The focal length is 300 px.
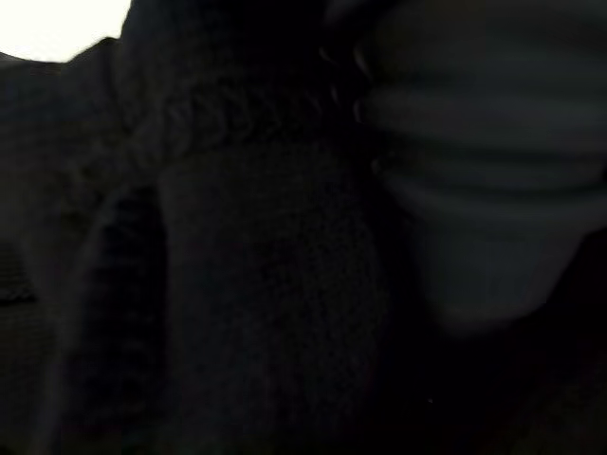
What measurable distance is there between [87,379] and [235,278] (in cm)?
4.4

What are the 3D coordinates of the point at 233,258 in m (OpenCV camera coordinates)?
(-0.023, 0.003, 0.086)

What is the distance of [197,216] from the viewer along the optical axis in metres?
0.083

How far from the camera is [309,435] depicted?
0.061 meters

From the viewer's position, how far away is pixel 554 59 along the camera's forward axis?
0.242 feet

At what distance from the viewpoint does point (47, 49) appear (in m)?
0.375

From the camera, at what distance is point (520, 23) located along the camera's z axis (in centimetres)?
7.0

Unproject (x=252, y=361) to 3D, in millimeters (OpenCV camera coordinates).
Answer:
(-17, 31, 83)

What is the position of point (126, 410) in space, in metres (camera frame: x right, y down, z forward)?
(-0.052, 0.045, 0.083)

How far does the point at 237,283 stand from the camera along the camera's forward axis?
0.086m

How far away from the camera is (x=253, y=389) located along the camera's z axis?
0.264 ft

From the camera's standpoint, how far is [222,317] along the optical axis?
3.19 inches

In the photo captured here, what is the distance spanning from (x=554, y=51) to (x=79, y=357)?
144 millimetres

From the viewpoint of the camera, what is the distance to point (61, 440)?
65mm

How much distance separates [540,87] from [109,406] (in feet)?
0.445

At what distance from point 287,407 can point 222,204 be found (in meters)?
0.053

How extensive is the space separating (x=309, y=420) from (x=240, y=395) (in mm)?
26
